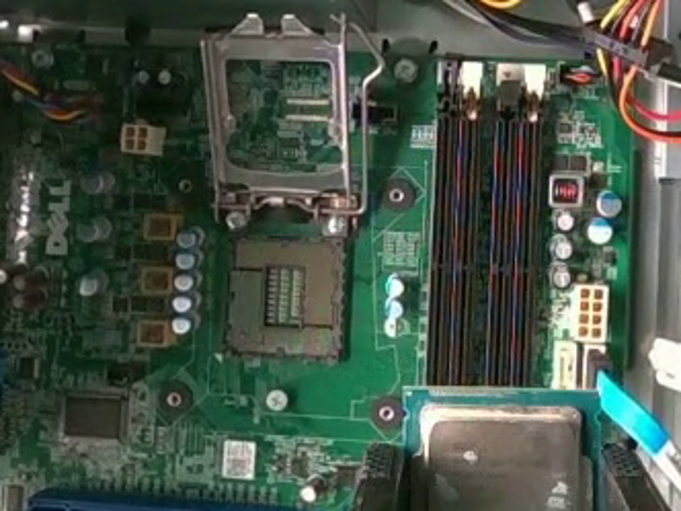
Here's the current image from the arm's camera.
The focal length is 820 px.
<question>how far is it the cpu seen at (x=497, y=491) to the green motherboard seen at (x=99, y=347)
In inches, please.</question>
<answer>7.3 in</answer>
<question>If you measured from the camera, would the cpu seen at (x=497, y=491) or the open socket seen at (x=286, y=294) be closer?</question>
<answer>the cpu</answer>
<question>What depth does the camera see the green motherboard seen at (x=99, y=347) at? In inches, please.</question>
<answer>11.9 in</answer>
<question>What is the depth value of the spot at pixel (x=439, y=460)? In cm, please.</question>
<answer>16.0 cm</answer>
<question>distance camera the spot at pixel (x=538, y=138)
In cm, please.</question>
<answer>26.6 cm</answer>
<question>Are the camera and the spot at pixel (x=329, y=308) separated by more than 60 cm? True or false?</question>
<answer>false</answer>
